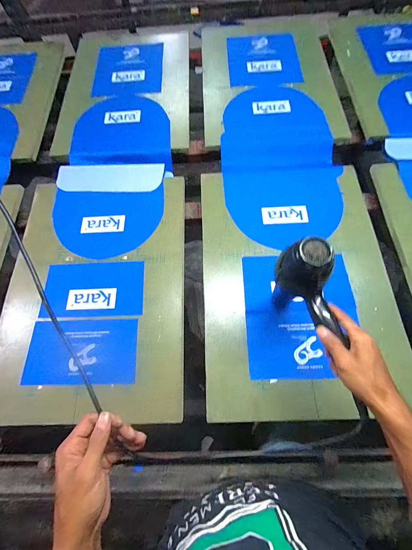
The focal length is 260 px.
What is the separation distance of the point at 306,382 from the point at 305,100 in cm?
84.7

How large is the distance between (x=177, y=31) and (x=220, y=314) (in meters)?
1.196

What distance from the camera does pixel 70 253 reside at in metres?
0.704

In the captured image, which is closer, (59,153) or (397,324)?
(397,324)

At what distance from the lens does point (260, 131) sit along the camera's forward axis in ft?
2.732

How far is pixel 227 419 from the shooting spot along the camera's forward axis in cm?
53.6

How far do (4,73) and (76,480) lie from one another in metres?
1.379

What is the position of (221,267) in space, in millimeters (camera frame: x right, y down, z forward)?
(39, -19, 661)

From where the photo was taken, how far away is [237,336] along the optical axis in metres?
0.591

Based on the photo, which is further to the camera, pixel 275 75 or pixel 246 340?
pixel 275 75

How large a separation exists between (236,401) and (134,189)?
0.643 meters

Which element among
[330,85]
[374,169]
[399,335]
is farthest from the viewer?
[330,85]

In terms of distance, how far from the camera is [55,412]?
56.6 centimetres

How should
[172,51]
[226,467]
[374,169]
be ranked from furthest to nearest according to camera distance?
[172,51]
[374,169]
[226,467]

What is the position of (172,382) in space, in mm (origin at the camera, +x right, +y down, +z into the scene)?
(-73, 234, 569)

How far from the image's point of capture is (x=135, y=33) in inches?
43.17

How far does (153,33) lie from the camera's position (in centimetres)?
109.0

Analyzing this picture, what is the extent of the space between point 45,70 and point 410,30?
4.476 feet

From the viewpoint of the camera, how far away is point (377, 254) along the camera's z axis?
0.629 meters

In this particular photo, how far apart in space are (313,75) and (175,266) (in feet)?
2.642

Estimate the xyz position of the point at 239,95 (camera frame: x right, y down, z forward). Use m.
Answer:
(0.113, -0.606, 0.881)

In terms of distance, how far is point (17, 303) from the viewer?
64.3 centimetres

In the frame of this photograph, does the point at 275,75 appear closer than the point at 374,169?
No
